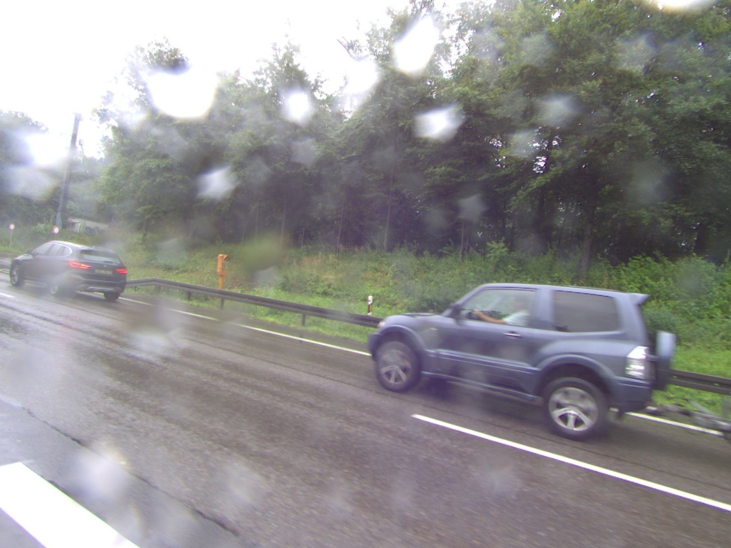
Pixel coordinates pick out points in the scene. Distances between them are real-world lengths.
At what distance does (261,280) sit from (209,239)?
17267mm

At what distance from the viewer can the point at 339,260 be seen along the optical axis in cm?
2164

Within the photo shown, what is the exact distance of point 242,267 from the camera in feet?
75.0

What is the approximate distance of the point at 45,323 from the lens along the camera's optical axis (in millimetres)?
8921

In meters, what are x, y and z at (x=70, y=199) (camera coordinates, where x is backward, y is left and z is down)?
(-61.72, 39.10, -9.46)

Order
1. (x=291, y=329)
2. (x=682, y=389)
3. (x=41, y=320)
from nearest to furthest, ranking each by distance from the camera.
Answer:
(x=682, y=389) → (x=41, y=320) → (x=291, y=329)

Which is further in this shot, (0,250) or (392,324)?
(0,250)

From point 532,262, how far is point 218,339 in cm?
1241

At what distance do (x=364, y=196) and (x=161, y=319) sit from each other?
49.8 ft

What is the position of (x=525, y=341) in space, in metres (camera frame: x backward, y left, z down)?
(-5.84, -2.11, 0.85)

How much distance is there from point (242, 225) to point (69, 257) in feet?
76.2

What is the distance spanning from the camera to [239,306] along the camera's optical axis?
54.4 feet

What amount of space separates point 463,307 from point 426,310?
1353mm

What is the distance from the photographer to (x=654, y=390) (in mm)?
4968

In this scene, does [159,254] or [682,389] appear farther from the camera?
[159,254]

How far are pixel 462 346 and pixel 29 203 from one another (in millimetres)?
70401

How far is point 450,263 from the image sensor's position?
1895cm

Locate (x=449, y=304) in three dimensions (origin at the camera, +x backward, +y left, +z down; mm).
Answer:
(-14851, -2805, 984)

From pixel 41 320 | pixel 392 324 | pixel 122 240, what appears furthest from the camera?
pixel 122 240

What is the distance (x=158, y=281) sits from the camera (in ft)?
62.3

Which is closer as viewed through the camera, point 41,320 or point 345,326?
point 41,320

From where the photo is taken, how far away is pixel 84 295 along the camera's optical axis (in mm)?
12984

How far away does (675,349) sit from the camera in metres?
5.01
